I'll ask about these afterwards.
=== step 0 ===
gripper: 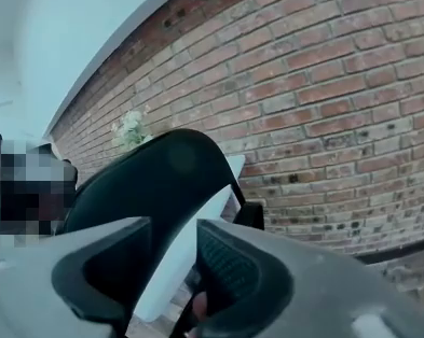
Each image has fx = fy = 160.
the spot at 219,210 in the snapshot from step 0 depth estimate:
41.9 centimeters
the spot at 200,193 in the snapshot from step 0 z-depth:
36.3 centimeters
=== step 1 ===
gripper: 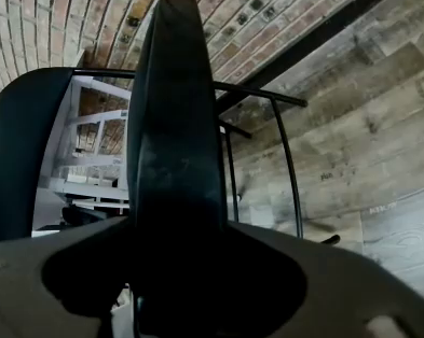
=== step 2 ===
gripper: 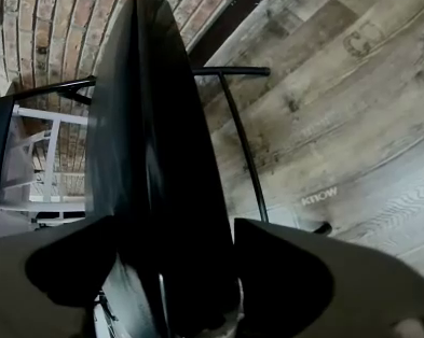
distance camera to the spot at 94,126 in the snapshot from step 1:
83.2 centimeters
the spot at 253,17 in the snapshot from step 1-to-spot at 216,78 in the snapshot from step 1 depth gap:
24.9 centimeters
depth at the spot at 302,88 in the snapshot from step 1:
57.0 centimeters
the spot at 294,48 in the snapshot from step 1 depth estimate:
50.9 centimeters
